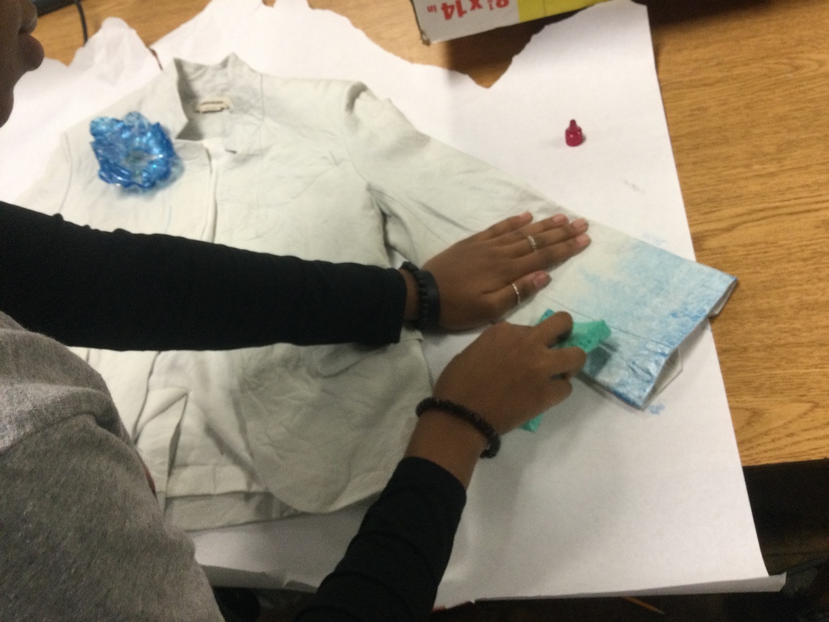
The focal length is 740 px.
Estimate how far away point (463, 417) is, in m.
0.619
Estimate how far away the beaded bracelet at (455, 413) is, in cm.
62.5
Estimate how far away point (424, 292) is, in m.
0.744
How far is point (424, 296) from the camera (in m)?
0.744
